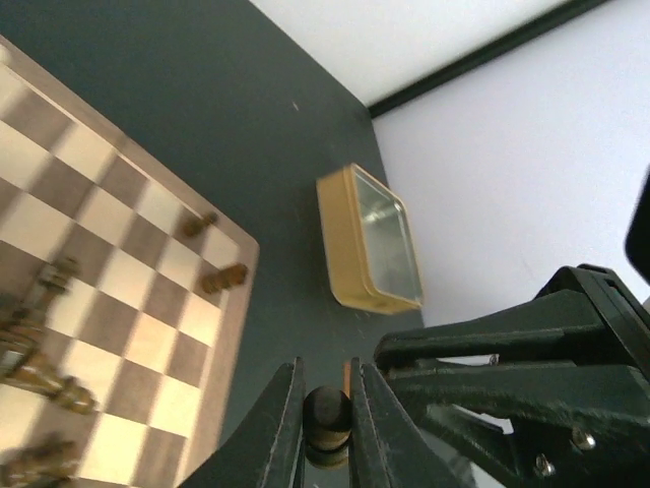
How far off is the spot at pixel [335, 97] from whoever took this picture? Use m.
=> Depth: 0.729 m.
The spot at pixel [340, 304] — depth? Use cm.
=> Roughly 51.2 cm from the viewpoint.
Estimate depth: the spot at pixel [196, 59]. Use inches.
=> Its depth is about 16.3 in.
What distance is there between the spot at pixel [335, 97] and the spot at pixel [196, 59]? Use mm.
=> Approximately 359 mm.
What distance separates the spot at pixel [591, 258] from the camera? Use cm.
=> Roughly 66.6 cm.
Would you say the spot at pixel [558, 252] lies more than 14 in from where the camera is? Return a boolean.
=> True
